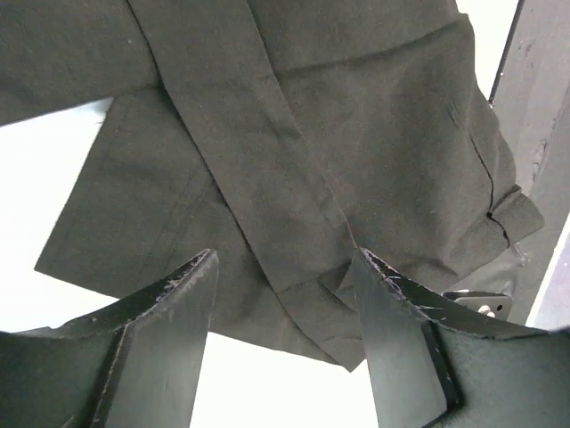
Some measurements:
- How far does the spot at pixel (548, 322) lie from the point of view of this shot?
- 32.2 cm
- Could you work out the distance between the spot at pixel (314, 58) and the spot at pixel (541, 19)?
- 18.3 cm
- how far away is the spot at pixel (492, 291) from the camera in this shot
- 28.1 cm
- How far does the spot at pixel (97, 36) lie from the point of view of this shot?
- 13.6 cm
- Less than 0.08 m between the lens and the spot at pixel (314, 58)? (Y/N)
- N
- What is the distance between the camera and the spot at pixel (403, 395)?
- 8.9 cm
